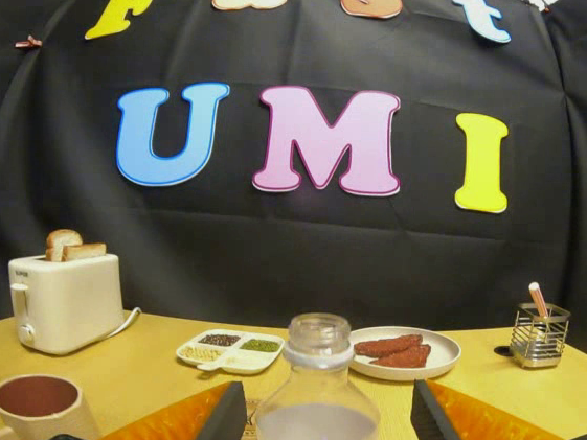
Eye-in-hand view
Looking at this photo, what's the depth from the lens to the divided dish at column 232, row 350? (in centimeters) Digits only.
46.1

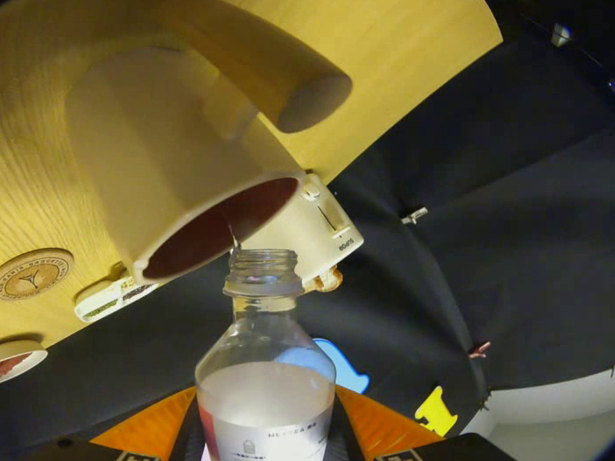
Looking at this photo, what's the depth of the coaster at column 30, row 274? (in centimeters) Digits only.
16.8

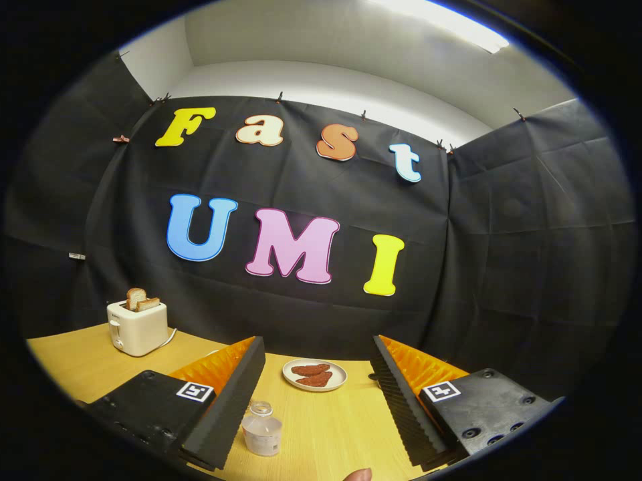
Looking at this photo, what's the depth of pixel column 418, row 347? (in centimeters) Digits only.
87.6

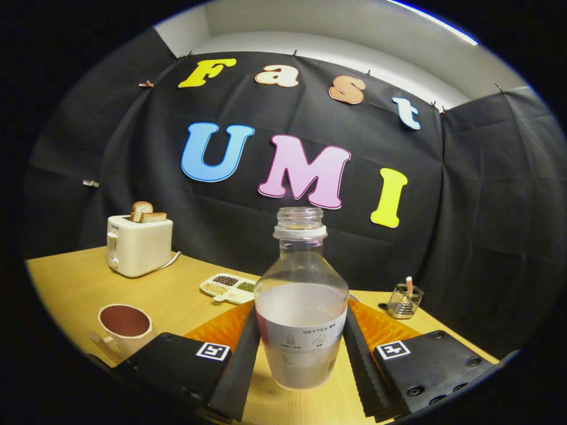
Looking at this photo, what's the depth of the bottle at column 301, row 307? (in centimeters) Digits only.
9.4

